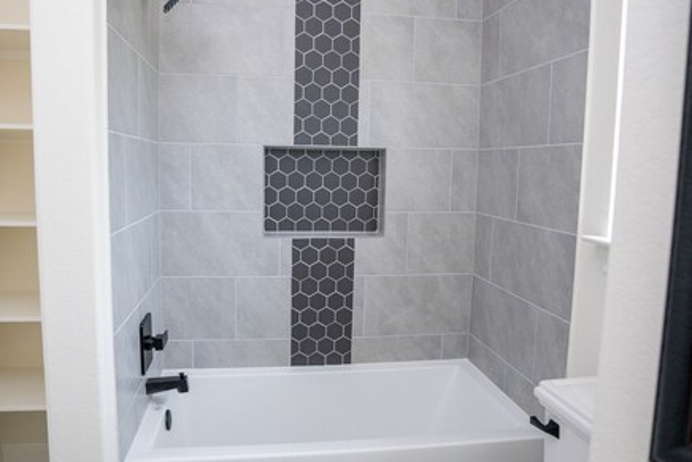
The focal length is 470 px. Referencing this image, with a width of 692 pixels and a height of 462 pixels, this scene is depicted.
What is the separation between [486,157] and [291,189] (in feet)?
3.11

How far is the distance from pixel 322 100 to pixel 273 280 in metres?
0.88

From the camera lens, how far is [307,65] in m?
2.14

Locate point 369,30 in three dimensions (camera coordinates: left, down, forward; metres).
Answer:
(-0.10, -0.94, 2.17)

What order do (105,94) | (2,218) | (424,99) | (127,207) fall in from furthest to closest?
(424,99) → (2,218) → (127,207) → (105,94)

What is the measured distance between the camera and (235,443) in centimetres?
218

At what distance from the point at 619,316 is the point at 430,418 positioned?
1806mm

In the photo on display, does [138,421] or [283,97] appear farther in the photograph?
[283,97]

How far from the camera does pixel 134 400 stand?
5.11 feet

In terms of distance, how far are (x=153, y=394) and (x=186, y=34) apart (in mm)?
1533

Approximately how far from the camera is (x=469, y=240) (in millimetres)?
2365

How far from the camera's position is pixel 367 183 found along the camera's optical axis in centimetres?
237

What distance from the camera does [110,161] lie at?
1246 millimetres

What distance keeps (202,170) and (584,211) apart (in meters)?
1.54

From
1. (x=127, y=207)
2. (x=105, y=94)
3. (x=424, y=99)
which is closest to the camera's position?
(x=105, y=94)

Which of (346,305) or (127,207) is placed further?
(346,305)

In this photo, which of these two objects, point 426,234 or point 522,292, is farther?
point 426,234

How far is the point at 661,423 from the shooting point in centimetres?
60

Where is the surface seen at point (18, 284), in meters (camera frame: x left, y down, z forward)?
(1.55, 0.25, 2.11)

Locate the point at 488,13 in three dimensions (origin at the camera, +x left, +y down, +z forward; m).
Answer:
(-0.66, -1.02, 2.20)

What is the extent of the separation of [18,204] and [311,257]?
4.53ft

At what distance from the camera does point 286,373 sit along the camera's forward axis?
7.41 feet

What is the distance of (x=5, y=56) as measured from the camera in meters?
1.98
